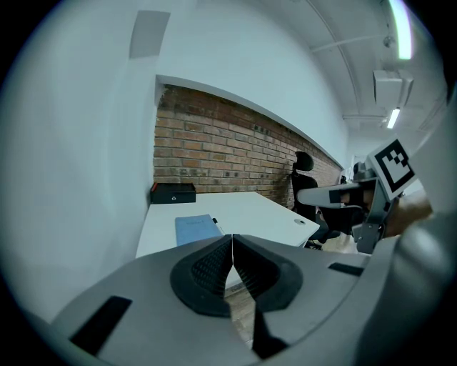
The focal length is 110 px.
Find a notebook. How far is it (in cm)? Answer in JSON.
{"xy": [196, 230], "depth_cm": 36.4}
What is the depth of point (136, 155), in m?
0.36
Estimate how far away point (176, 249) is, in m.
0.07
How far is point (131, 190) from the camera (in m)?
0.33
